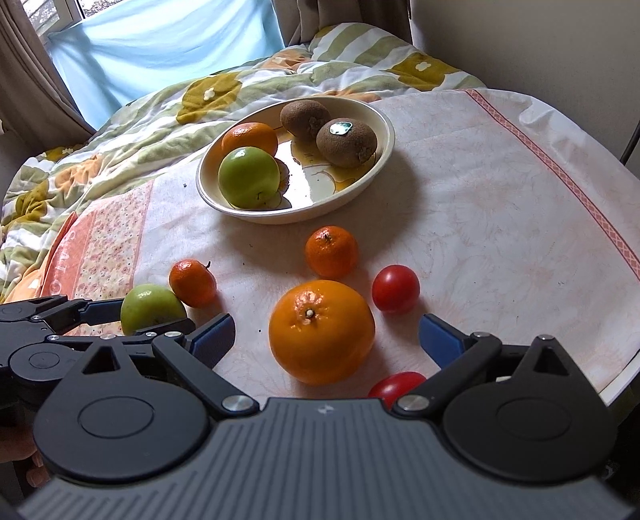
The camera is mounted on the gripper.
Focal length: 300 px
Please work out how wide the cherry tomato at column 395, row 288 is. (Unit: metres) I'd estimate 0.031 m.
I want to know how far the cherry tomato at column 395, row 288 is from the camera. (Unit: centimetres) It's 17.9 cm away.
